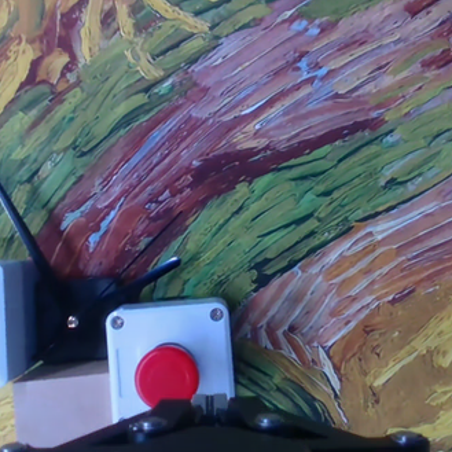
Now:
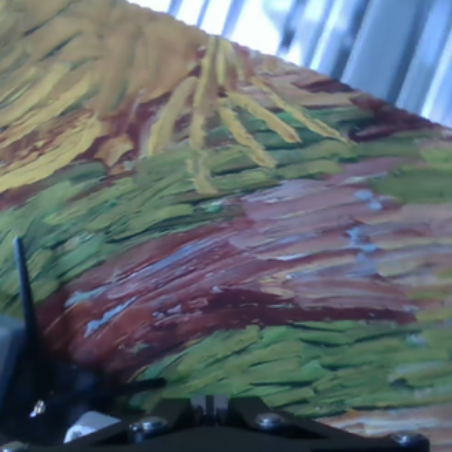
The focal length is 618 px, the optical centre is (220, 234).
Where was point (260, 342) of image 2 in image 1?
[253, 196]
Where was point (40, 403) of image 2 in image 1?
[71, 319]
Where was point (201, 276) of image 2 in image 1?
[177, 156]
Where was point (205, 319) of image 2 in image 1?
[195, 194]
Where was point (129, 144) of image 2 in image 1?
[65, 56]
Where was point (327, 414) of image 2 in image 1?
[336, 236]
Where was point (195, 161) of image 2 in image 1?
[133, 50]
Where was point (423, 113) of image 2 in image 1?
out of view
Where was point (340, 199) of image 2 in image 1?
[278, 37]
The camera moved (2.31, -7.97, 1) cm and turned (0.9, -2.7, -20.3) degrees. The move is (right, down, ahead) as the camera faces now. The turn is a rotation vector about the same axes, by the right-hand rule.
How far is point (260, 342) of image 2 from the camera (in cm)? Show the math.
Same point in image 1: (253, 196)
Lens distortion: small
With the camera's turn undone = (253, 196) rotated by (-0.9, 2.7, 20.3) degrees = (291, 224)
Disparity in y = 224 − 342 = -118 px
Pixels from centre = 224 − 234 = -10 px
Depth = (focal length × move down − pixels from centre × move ahead) / disparity = (618 × (-7.97) − (-10) × 1) / (-118) = (-4925.46 − (-10)) / (-118) = -4915.46 / (-118) = 41.7 cm
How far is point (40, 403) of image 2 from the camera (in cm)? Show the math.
Same point in image 1: (71, 319)
Lens distortion: small
With the camera's turn undone = (71, 319) rotated by (-0.9, 2.7, 20.3) degrees = (79, 276)
Disparity in y = 276 − 403 = -127 px
Pixels from centre = 276 − 234 = 42 px
Depth = (focal length × move down − pixels from centre × move ahead) / disparity = (618 × (-7.97) − 42 × 1) / (-127) = (-4925.46 − 42) / (-127) = -4967.46 / (-127) = 39.1 cm
